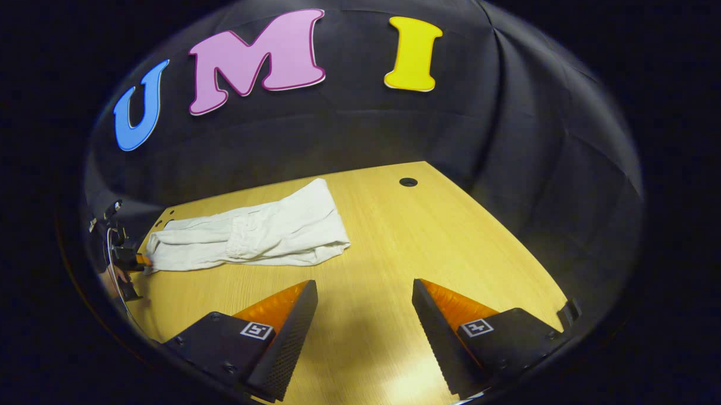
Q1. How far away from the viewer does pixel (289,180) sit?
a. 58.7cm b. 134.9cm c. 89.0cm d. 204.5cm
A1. a. 58.7cm

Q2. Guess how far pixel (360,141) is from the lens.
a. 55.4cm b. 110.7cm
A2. a. 55.4cm

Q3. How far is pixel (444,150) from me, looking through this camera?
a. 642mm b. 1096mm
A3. a. 642mm

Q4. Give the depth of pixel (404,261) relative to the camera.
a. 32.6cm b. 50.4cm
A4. a. 32.6cm

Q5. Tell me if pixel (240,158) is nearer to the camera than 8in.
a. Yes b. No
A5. b. No

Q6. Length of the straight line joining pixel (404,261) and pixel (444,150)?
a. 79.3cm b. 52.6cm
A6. b. 52.6cm

